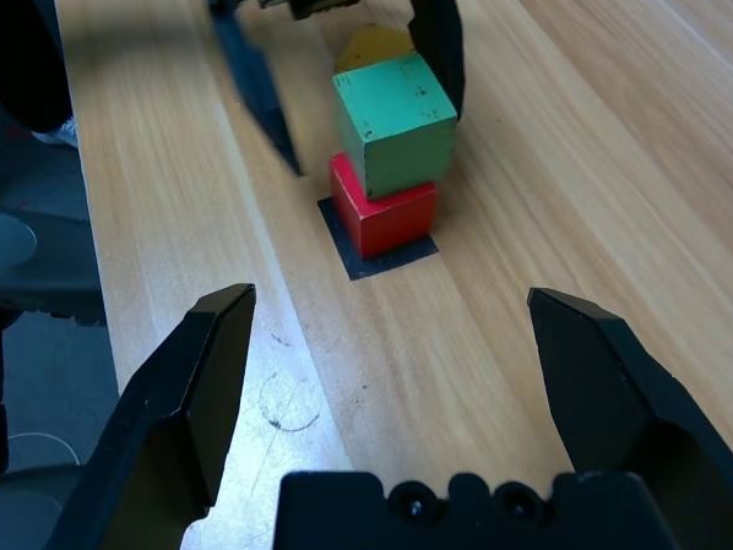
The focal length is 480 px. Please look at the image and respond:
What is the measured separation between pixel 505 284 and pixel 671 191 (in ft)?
0.364

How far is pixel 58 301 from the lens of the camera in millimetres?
433

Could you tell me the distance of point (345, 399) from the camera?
0.223m

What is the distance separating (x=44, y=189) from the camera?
1.204 m

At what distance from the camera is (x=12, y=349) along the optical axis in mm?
1051

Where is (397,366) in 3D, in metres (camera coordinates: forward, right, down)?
(0.230, 0.015, 0.044)

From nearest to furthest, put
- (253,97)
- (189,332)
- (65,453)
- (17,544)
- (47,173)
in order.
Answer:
1. (189,332)
2. (253,97)
3. (17,544)
4. (65,453)
5. (47,173)

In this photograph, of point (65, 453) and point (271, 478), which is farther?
point (65, 453)

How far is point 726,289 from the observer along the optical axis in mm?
239

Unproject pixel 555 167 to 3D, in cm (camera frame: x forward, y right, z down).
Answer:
(28.0, 10.8, -6.2)

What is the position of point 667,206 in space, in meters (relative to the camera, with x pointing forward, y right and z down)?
(0.264, 0.162, -0.037)

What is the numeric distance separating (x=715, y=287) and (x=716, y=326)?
0.021 m

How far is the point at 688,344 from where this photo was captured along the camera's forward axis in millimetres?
228

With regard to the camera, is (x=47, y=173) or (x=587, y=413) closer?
(x=587, y=413)

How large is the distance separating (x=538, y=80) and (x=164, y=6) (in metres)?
0.277

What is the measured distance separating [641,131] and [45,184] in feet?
4.461

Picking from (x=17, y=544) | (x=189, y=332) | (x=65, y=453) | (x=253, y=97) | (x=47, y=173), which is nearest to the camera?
(x=189, y=332)

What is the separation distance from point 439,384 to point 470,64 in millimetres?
216

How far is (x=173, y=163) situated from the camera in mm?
289

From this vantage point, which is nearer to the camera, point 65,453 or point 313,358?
point 313,358

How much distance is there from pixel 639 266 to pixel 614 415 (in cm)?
18.6

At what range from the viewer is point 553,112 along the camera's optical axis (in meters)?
0.300

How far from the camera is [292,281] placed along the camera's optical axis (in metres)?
0.251
